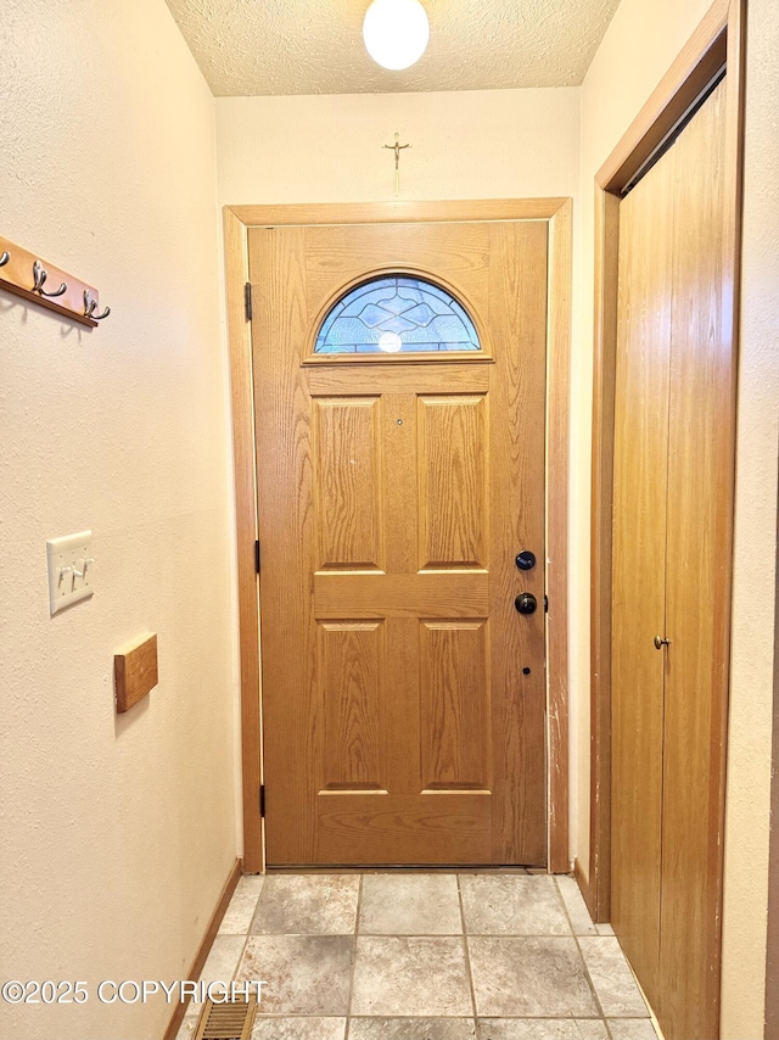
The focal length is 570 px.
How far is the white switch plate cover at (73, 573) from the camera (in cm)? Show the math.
Edges: (69, 535), (73, 606)
Actual size ≈ 12.0 cm
Size in pixels = √((73 − 69)² + (606 − 535)²) = 71 px
Distance from the camera = focal length × actual size ÷ size in pixels = 570 × 12.0 ÷ 71 = 96.3 cm
